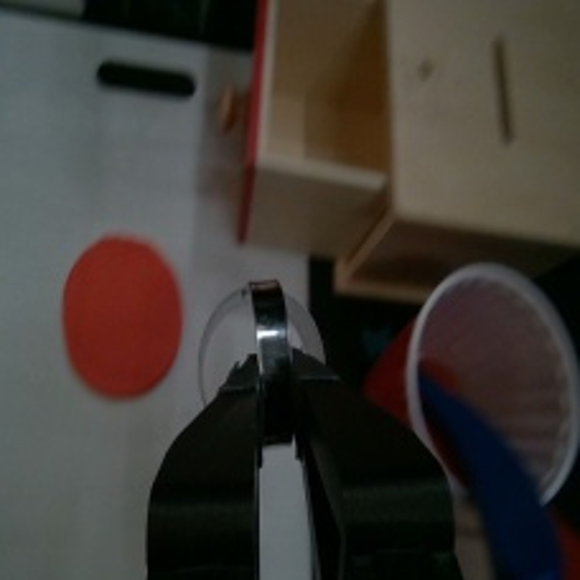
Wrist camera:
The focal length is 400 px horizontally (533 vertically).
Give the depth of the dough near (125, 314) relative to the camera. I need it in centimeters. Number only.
30.7

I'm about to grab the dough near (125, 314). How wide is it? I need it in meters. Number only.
0.090

